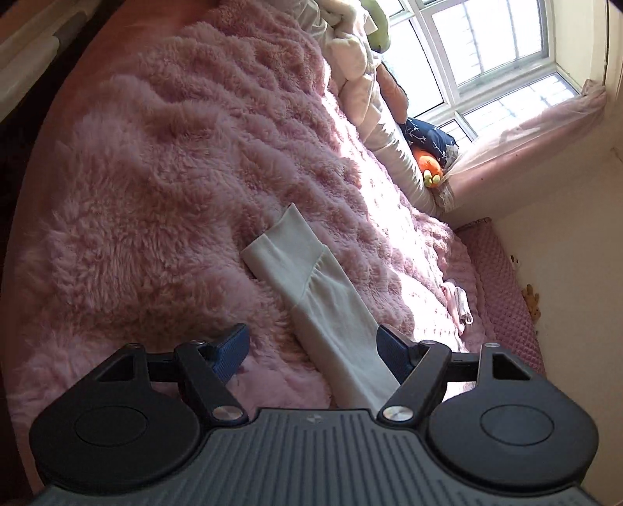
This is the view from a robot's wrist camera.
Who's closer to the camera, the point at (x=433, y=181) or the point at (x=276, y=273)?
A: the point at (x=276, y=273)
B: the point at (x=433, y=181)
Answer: A: the point at (x=276, y=273)
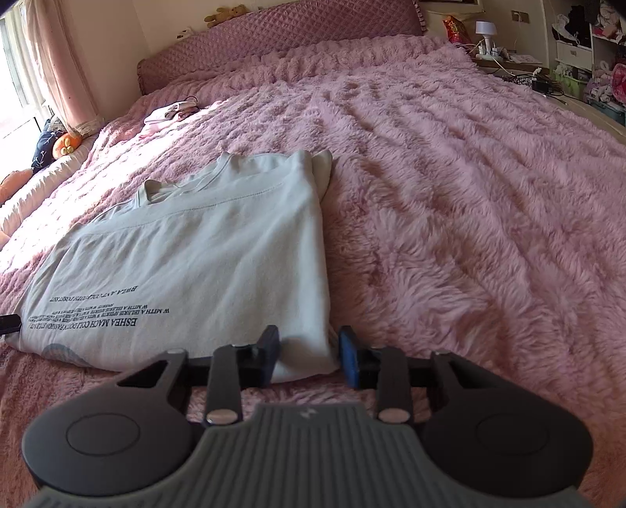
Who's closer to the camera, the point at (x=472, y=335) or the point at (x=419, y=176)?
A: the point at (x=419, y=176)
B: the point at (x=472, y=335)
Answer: B: the point at (x=472, y=335)
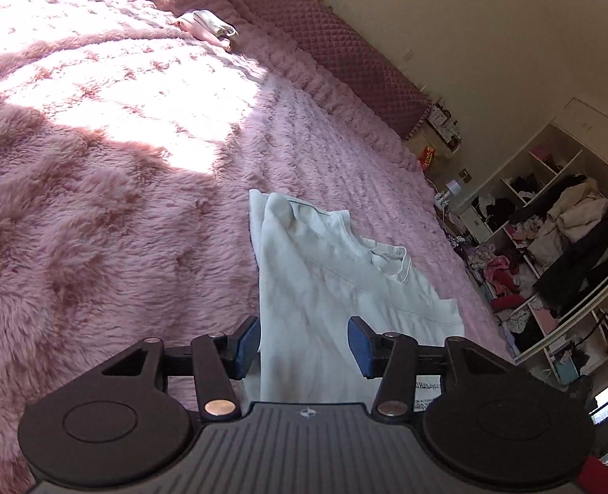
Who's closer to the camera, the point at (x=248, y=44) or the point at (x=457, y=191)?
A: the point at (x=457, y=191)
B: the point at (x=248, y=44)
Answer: B: the point at (x=248, y=44)
